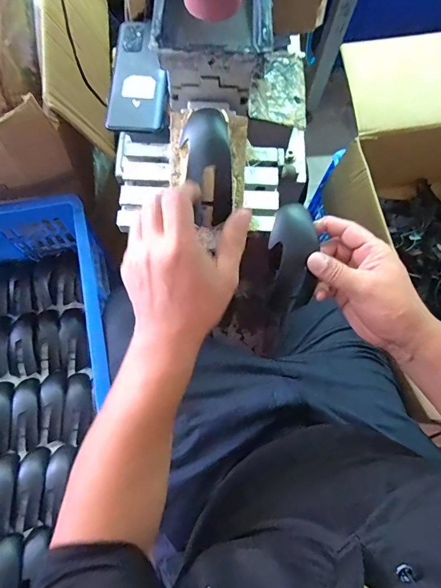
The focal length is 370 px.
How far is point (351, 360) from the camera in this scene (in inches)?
22.75

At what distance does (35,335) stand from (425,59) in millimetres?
1017

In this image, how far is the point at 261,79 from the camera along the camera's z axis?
19.54 inches

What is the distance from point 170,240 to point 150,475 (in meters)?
0.219

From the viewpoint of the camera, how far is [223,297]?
1.116 ft

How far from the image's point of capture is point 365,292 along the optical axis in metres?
0.356

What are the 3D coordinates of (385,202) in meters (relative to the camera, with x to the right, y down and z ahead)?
(0.375, -0.207, 0.839)

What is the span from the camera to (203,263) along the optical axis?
32.3cm

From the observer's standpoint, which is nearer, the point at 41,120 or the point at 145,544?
the point at 145,544

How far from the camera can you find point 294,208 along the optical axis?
404mm

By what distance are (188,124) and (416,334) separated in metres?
0.311

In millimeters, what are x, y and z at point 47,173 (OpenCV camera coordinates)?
(-291, -202, 623)

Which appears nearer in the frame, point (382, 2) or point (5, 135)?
point (5, 135)

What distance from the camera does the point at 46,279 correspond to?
0.713m

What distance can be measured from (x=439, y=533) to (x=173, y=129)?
1.457ft

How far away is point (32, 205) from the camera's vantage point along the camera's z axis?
2.031 ft

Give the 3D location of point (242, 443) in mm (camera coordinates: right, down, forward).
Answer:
(29, 199, 494)

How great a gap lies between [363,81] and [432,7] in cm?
58.9

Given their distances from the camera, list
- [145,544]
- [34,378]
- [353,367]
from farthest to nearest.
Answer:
[34,378] → [353,367] → [145,544]

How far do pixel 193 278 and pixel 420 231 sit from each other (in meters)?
0.699

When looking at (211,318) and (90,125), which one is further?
(90,125)

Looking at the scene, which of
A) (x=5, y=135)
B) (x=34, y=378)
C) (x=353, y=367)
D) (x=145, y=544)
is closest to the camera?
(x=145, y=544)

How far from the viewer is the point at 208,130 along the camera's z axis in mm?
381
